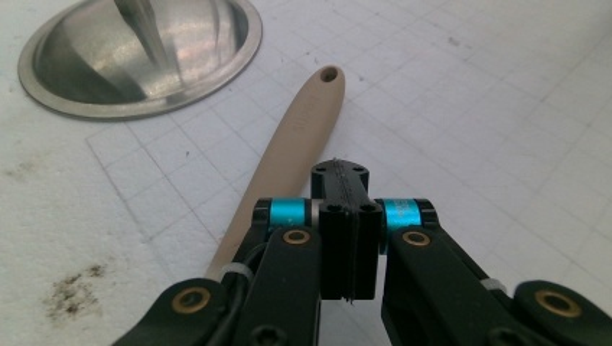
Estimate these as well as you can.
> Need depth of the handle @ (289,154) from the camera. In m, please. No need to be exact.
0.13 m
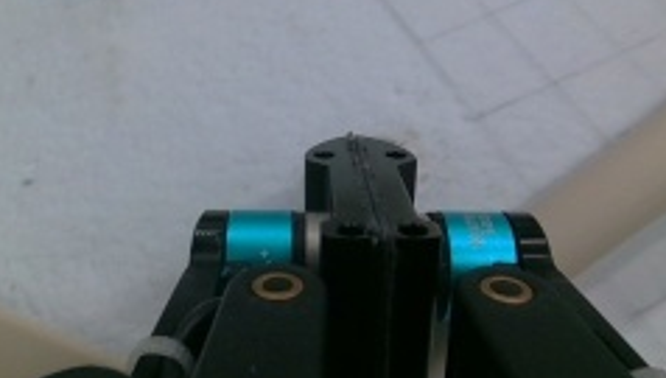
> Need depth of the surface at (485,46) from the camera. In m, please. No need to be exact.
0.14 m
